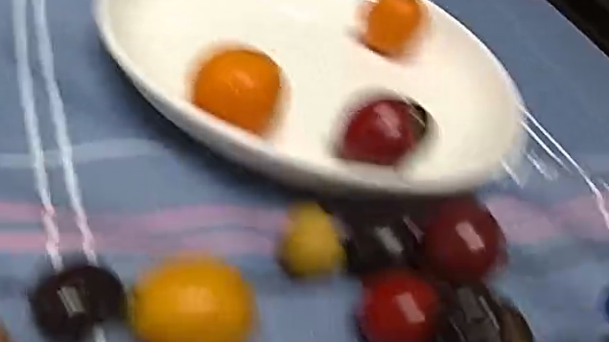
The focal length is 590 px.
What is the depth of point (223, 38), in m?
0.350
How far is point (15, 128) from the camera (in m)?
0.261
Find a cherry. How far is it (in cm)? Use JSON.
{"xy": [398, 312], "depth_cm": 20.7}
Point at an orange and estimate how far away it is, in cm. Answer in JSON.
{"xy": [238, 83], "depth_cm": 25.7}
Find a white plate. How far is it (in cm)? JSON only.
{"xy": [175, 1], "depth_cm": 35.5}
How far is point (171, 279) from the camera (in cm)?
18.7
